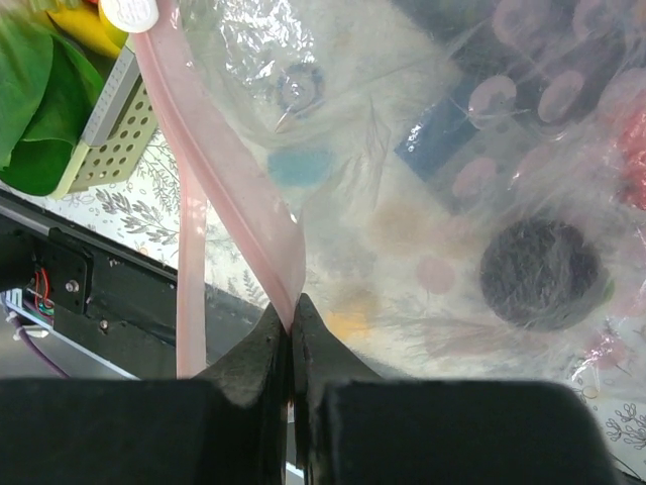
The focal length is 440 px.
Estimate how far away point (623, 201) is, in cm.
26.9
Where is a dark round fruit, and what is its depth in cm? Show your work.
Location: (540, 273)
Edges: (501, 231), (580, 321)
Span in the image = √((580 − 501)² + (321 − 231)²) = 120 px
Actual span ≈ 7.9 cm
Depth = focal length × actual span / span in the image = 440 × 7.9 / 120 = 29.0 cm
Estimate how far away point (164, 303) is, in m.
0.44
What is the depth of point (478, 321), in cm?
31.8
